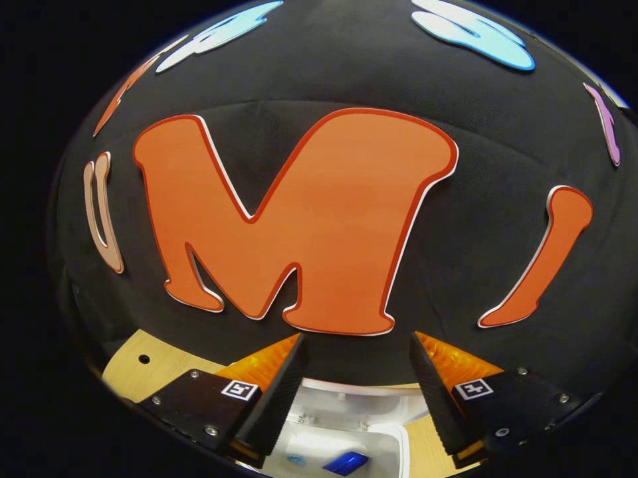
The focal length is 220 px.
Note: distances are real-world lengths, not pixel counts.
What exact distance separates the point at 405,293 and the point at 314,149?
0.186m

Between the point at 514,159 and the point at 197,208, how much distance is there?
0.321 meters

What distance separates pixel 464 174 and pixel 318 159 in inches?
5.01

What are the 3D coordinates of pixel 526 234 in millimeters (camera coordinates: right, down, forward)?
(237, -9, 161)

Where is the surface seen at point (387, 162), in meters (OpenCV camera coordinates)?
(0.052, -0.070, 0.153)

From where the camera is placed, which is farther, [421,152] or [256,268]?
[256,268]

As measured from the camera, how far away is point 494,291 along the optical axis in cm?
20.2

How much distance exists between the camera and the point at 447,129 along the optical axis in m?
0.135

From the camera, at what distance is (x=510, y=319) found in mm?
228

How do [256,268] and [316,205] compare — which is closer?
[316,205]

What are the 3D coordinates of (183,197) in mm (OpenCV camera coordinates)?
(-144, -48, 185)

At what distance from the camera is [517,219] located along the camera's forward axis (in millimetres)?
156

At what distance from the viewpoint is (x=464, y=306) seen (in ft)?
0.714

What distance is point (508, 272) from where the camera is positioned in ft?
0.612

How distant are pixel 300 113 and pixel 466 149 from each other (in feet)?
0.482

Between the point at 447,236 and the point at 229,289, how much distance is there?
0.246 metres

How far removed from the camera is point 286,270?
0.207 metres

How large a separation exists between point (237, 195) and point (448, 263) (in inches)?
8.62

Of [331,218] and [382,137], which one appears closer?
[382,137]

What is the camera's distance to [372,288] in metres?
0.208

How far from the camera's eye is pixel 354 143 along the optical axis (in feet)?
0.494
